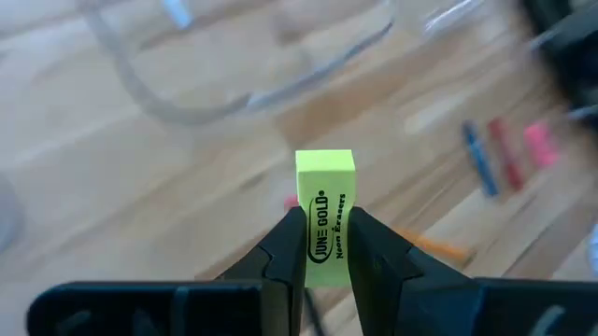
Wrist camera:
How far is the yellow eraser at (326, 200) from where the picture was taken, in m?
0.098
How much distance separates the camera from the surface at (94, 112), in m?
0.234
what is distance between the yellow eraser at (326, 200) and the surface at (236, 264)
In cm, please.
4.1
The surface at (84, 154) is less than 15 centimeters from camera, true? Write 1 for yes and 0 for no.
0
